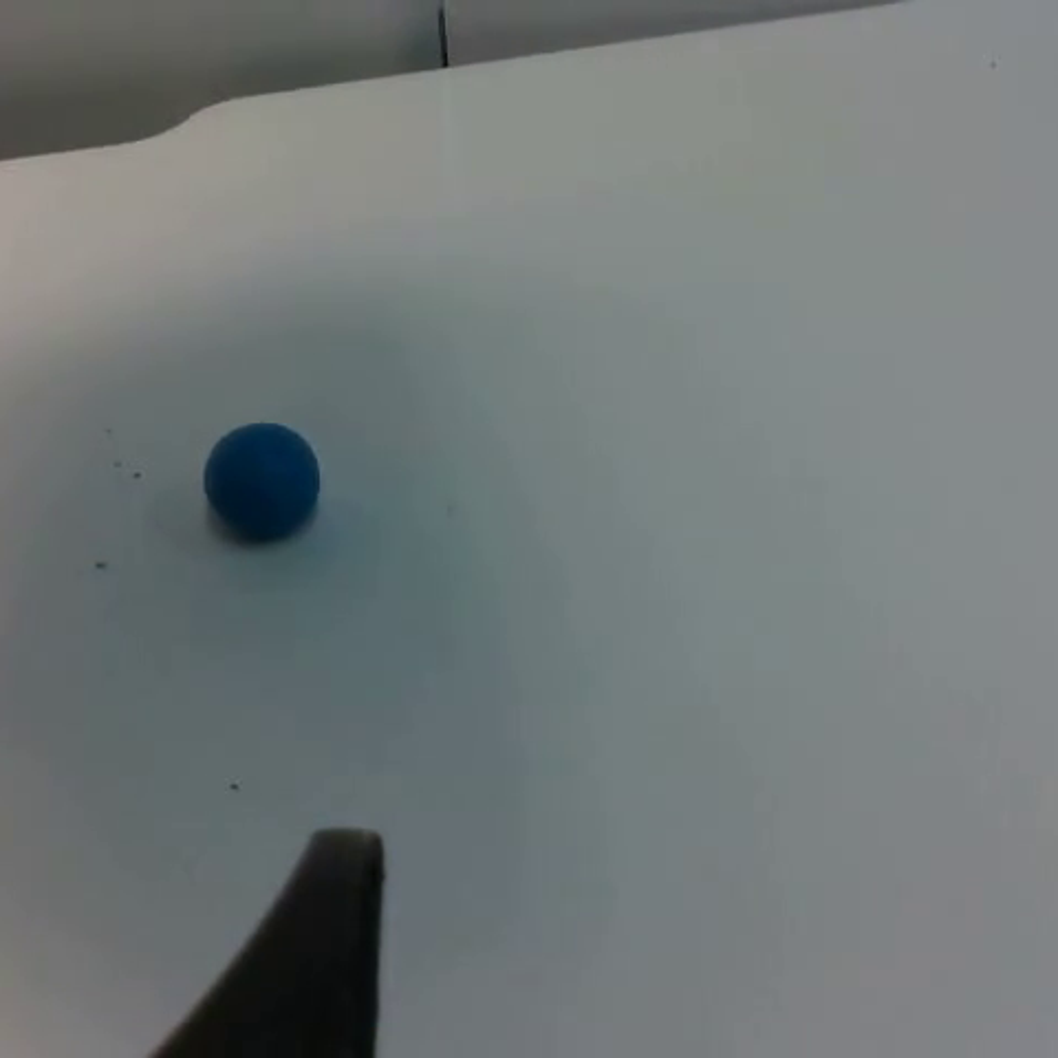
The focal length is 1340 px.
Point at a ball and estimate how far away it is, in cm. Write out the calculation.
Position in the image: (261, 479)
Endpoints: (262, 424), (262, 545)
Apparent size = 545 - 424 = 121 px
Real size ≈ 4.8 cm
Depth = focal length * real size / apparent size = 1340 * 4.8 / 121 = 53.2 cm
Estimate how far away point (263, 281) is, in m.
0.63
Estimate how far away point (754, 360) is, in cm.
56.5
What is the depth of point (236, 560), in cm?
51.7
